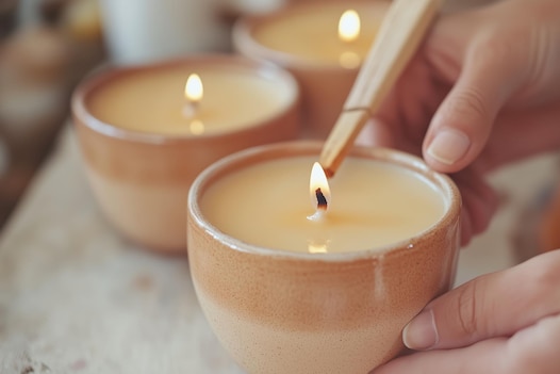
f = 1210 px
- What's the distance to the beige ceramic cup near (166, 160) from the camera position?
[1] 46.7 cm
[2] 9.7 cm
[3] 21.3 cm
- 1
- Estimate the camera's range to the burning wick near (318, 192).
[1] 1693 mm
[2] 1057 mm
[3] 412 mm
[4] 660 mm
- 3
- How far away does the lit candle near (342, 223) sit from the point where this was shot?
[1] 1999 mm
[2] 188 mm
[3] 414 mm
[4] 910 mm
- 3
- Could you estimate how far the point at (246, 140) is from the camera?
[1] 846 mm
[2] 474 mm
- 2
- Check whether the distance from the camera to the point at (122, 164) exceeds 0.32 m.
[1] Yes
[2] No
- 1
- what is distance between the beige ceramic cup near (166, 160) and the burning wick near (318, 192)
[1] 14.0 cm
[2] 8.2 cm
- 2
